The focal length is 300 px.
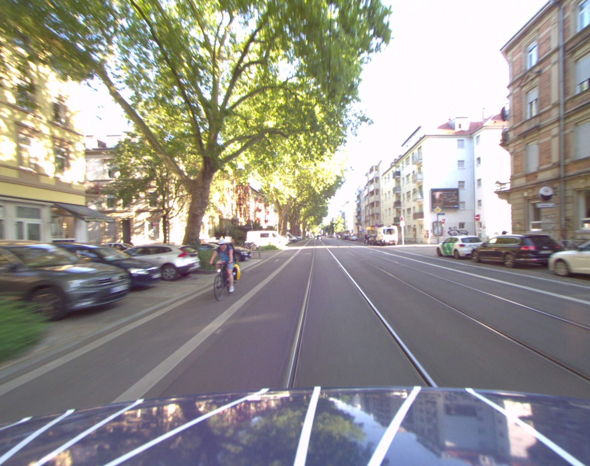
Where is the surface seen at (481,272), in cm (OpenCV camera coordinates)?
(798, 169, 1183)

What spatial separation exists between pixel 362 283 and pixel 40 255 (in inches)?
339

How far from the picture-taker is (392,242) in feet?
120

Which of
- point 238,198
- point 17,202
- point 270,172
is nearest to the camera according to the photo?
point 17,202

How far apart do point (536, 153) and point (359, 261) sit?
14265 mm

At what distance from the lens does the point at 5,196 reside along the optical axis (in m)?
17.8

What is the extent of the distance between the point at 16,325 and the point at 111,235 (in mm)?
36862

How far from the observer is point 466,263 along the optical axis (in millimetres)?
15930

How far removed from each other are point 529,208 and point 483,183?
1770cm

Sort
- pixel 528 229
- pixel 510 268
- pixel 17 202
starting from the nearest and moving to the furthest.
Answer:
1. pixel 510 268
2. pixel 17 202
3. pixel 528 229

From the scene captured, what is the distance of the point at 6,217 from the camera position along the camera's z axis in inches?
698

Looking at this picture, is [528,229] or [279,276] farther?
[528,229]

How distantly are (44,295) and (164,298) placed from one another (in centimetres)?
313

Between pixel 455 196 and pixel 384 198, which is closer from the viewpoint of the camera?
pixel 455 196

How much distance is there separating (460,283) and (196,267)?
401 inches

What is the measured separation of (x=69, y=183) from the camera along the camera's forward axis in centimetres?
2206

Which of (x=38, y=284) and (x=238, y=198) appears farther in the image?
(x=238, y=198)

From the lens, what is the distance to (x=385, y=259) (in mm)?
17936

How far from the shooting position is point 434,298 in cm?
720

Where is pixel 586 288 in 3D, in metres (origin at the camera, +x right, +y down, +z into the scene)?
(8.95, 1.69, 8.26)

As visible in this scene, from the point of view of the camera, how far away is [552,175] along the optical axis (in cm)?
1713

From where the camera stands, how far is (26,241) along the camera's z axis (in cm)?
1885

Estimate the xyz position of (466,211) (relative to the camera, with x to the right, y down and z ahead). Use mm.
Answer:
(22801, -2837, 37057)
